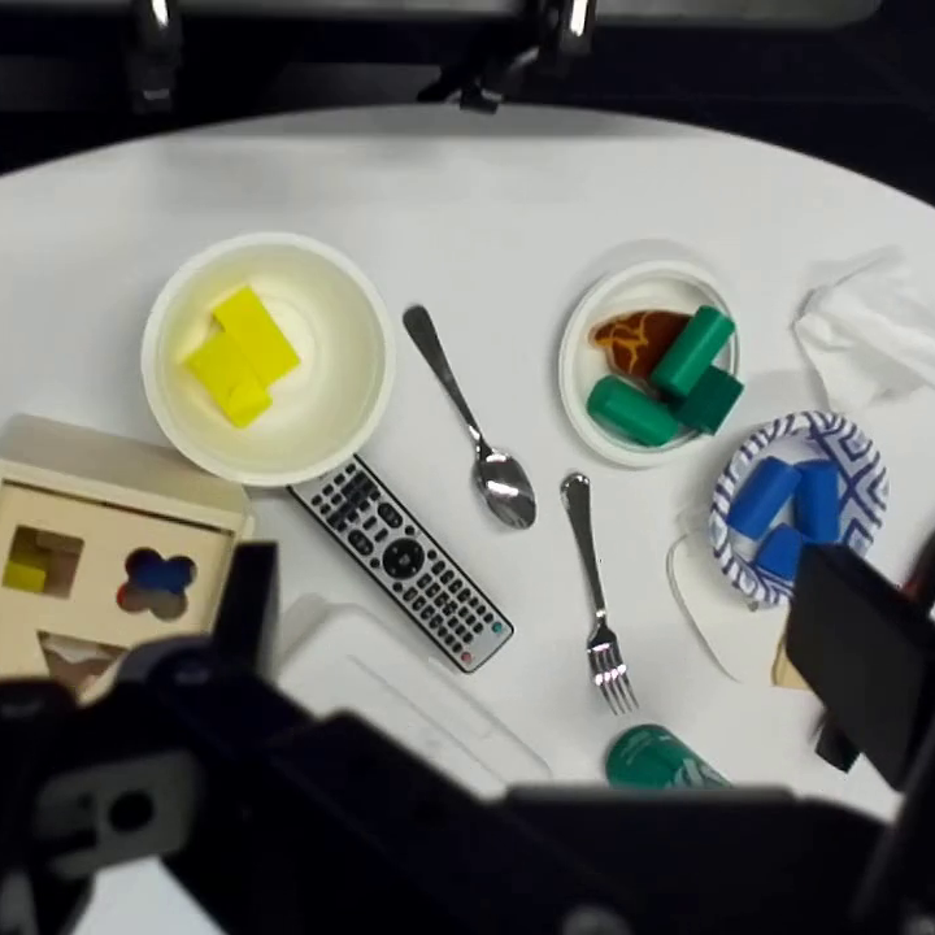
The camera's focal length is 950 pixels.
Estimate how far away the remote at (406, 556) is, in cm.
66.1
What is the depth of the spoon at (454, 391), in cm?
67.4
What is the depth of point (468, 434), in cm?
67.0
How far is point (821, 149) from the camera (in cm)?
150.5
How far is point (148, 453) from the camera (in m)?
0.58
